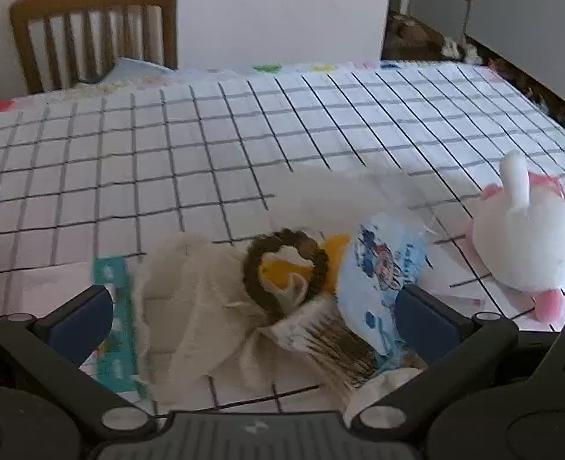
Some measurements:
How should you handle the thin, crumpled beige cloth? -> Pinch a fold and lift gently
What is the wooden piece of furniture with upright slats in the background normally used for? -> Sitting on
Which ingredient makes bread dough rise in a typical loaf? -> Yeast
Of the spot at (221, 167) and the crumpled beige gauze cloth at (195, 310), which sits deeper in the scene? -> the spot at (221, 167)
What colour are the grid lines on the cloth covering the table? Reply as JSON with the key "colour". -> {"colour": "black"}
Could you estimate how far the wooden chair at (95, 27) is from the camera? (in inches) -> roughly 39.1 inches
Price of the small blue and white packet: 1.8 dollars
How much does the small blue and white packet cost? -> The small blue and white packet costs 1.8 dollars.
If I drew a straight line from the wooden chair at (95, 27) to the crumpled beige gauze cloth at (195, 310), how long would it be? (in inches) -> roughly 40.3 inches
